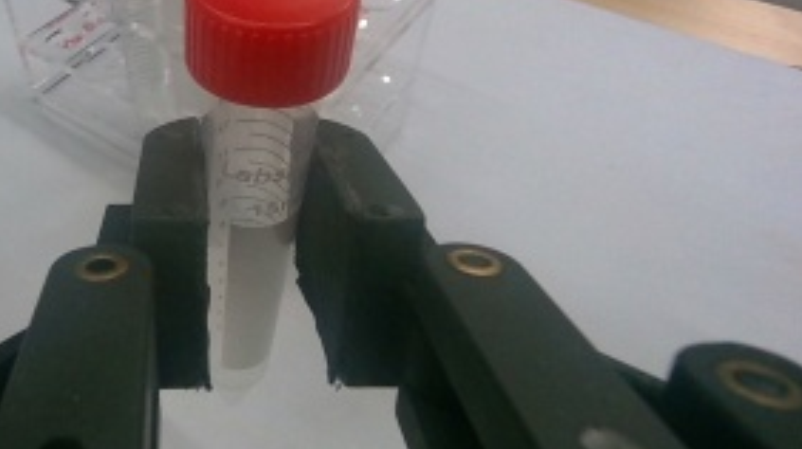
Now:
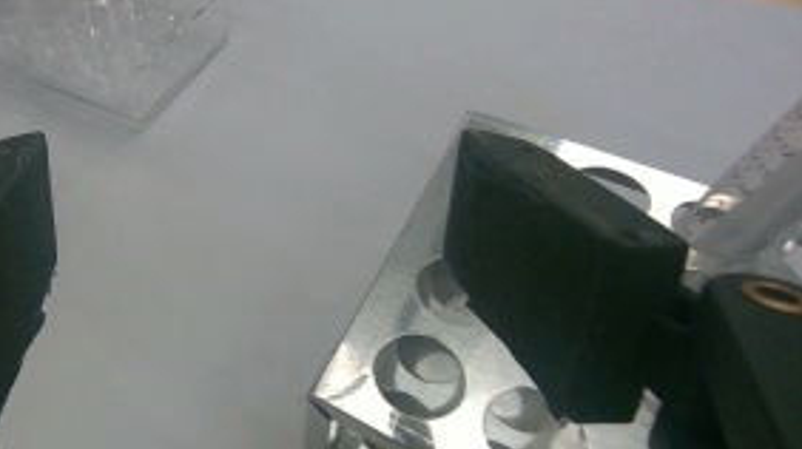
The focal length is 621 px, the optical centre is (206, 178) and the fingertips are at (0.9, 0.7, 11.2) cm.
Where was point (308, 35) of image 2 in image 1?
[499, 135]
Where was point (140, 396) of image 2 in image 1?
out of view
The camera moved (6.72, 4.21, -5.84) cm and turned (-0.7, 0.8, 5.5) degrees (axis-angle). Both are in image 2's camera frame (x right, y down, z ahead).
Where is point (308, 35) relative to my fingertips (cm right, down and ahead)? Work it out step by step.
Same point in image 1: (499, 135)
Lens distortion: small
Without the rotation = (499, 135) rotated by (0.7, -0.8, -5.5) degrees = (483, 100)
Shift in x = 483 - 308 = 175 px
Pixels from centre = 483 - 206 = 277 px
Depth = (focal length * move right - pixels from centre * move ahead) / shift = (621 * 6.72 - 277 * (-5.84)) / 175 = (4173.12 - (-1617.68)) / 175 = 5790.8 / 175 = 33.1 cm
Right of the camera = (x - centre x) * depth / focal length = (308 - 206) * 33.1 / 621 = 5.4 cm
Down from the camera = (y - centre y) * depth / focal length = (35 - 178) * 33.1 / 621 = -7.6 cm
Offset = (right, down, depth) - fingertips = (5.4, -7.6, 33.1) - (0.9, 0.7, 11.2) = (4.5, -8.3, 21.9) cm
If I closed now, would that point be between the fingertips? no
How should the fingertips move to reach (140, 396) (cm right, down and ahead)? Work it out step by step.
Same point in image 1: out of view, so can't triangulate
Depth ≈ 20.7 cm
Right of the camera = (x - centre x) * depth / focal length = (140 - 206) * 20.7 / 621 = -2.2 cm
Down from the camera = (y - centre y) * depth / focal length = (396 - 178) * 20.7 / 621 = 7.3 cm
Offset = (right, down, depth) - fingertips = (-2.2, 7.3, 20.7) - (0.9, 0.7, 11.2) = (-3.1, 6.6, 9.5) cm
If I closed now, would that point be between the fingertips? no
